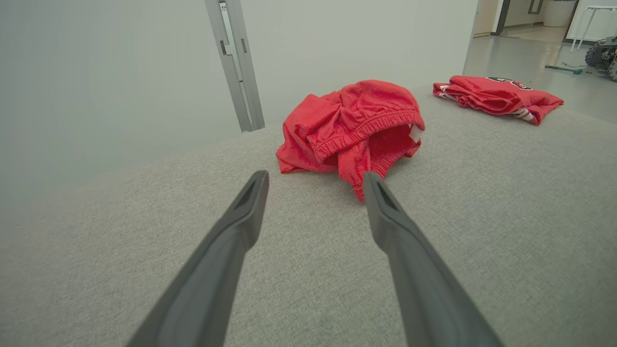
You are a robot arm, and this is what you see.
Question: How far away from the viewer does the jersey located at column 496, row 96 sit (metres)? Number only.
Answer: 0.403

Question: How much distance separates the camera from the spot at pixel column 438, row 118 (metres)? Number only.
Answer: 0.405

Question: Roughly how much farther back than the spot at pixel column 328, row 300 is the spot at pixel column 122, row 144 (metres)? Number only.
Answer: 0.453

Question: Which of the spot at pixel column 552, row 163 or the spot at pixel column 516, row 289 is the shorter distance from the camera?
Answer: spot at pixel column 516, row 289

